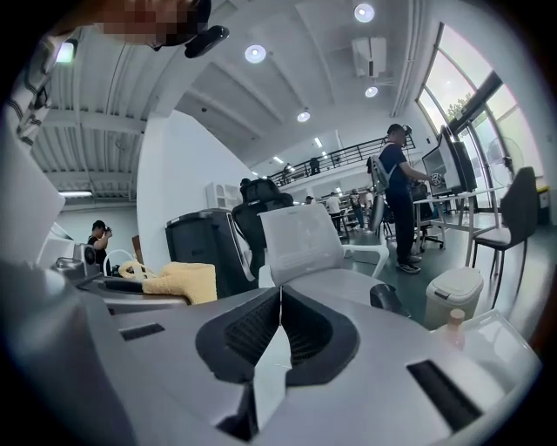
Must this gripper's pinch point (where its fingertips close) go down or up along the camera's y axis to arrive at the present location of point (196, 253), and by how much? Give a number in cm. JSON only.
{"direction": "down", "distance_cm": 19.1}

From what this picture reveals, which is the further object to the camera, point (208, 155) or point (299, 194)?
point (299, 194)

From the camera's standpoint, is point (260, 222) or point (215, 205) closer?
point (260, 222)

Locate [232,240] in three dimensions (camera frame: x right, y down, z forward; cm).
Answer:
(-44.2, 16.8, 121.2)

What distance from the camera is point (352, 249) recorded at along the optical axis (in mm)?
716

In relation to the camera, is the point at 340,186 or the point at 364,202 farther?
the point at 340,186

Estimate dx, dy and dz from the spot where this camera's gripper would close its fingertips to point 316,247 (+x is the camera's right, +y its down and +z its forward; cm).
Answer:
(23.4, 9.7, 67.5)

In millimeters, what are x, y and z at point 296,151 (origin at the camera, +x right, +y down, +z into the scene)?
(888, -3727, 6286)

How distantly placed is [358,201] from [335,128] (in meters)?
3.47

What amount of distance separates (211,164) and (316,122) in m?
5.16

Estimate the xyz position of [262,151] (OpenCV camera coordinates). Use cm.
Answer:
(-86.5, -372.9, 629.0)

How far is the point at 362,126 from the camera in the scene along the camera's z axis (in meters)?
4.30

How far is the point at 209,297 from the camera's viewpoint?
10.2cm

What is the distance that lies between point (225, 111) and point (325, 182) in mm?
5111

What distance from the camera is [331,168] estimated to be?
206.32 inches

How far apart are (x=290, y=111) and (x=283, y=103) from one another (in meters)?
0.53

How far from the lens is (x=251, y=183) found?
0.92m

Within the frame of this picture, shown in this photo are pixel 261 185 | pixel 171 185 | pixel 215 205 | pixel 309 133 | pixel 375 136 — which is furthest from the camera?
pixel 309 133

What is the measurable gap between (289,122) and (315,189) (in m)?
3.47

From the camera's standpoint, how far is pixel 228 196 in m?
2.65

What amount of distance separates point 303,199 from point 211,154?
442.7 cm

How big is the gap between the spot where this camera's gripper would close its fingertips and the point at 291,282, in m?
0.68

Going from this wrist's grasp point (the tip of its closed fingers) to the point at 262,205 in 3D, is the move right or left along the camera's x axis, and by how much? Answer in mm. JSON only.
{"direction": "left", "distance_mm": 110}

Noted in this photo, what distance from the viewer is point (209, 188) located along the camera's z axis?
239.9cm

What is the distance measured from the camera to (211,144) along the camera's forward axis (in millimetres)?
2632

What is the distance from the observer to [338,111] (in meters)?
4.46

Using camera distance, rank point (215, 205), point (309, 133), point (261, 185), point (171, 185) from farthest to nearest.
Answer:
point (309, 133), point (215, 205), point (171, 185), point (261, 185)
